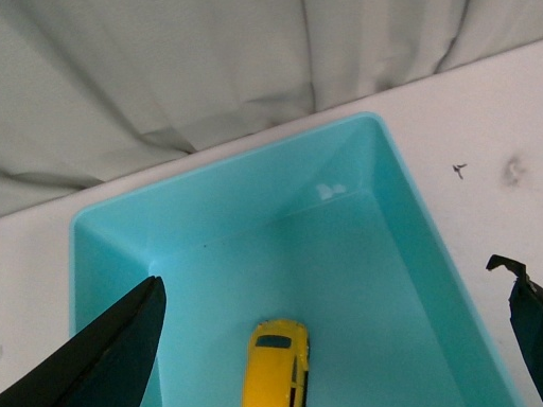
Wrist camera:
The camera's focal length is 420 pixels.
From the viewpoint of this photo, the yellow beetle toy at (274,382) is 29 centimeters away.
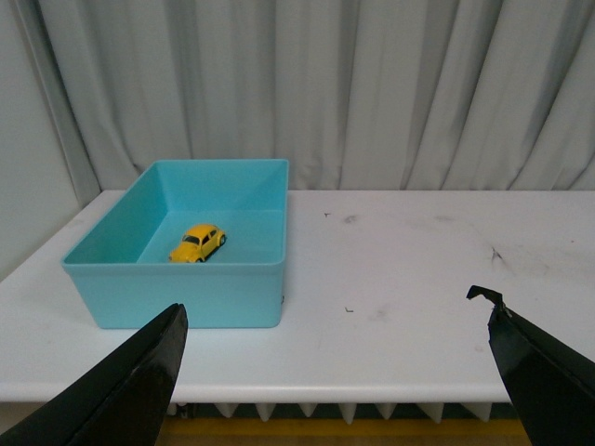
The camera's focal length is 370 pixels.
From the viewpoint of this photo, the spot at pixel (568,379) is 7 centimeters away.
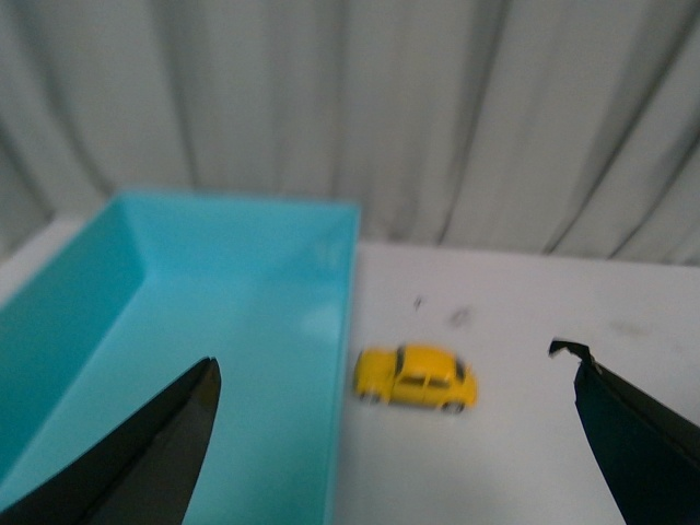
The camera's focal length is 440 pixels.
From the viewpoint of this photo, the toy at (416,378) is 35 centimeters away.
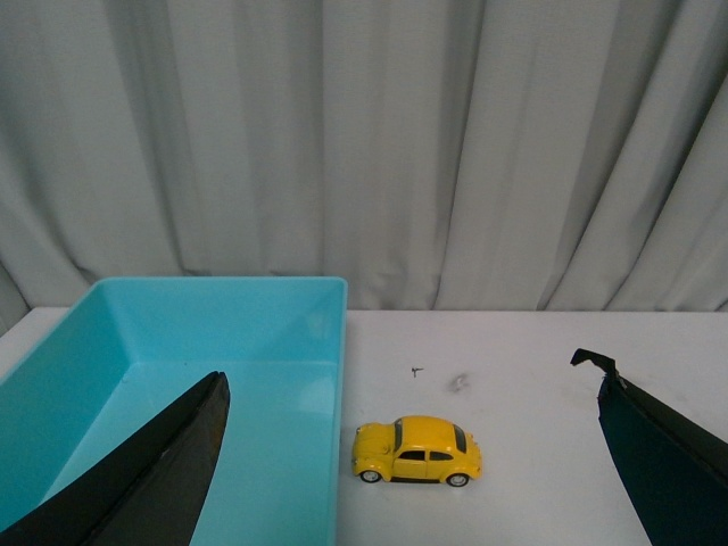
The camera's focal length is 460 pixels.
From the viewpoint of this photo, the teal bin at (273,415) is 42 centimeters away.
